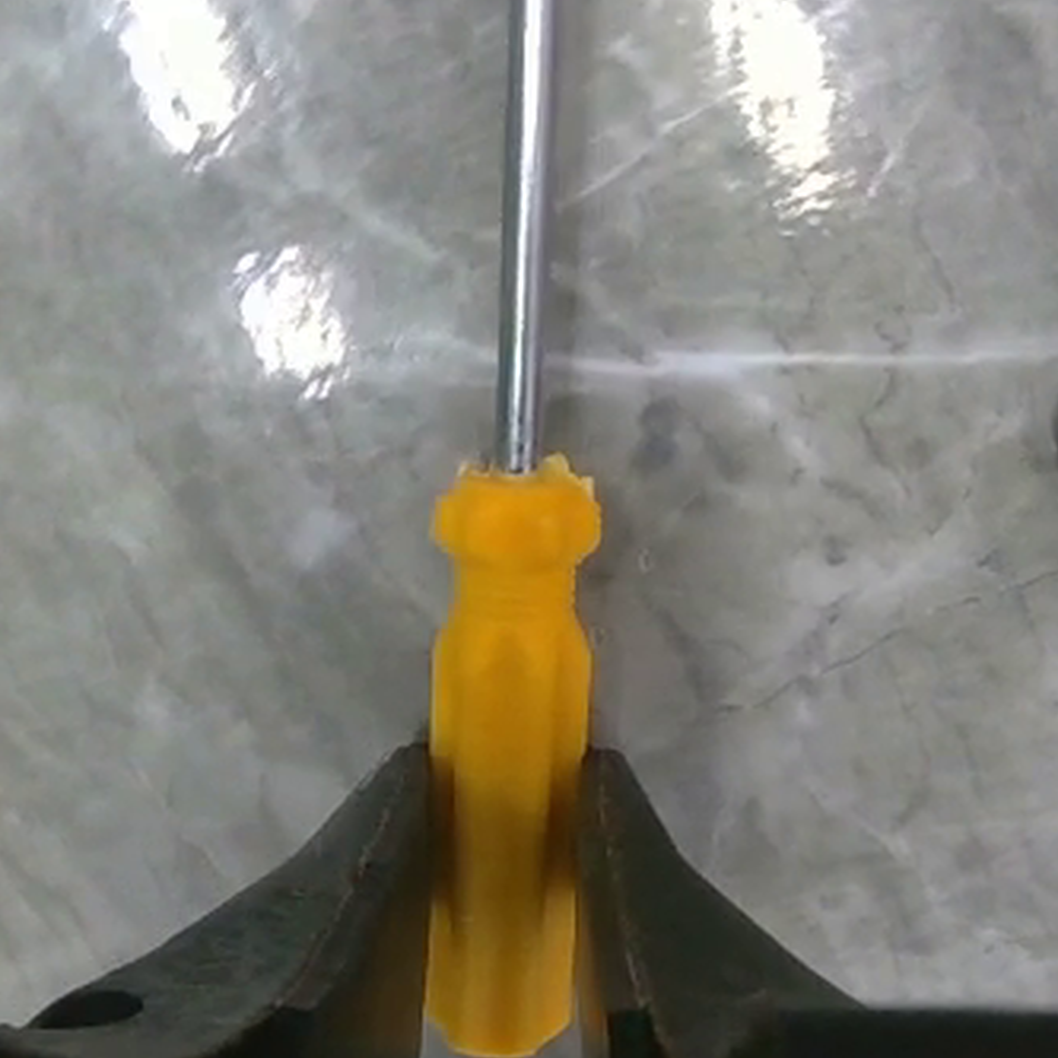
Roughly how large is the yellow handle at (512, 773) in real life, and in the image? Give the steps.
Real size ~ 6.6 cm
Opposite edges: (508, 1056), (517, 478)
Size in pixels = sqrt((517 - 508)**2 + (1056 - 478)**2) = 578 px
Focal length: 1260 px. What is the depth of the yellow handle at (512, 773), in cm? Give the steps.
Depth = focal length * real size / size in pixels = 1260 * 6.6 / 578 = 14.4 cm
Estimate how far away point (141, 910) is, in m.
0.161
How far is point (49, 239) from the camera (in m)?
0.139
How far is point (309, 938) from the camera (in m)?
0.088
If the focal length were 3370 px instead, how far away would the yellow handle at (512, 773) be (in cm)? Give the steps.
Depth = focal length * real size / size in pixels = 3370 * 6.6 / 578 = 38.5 cm
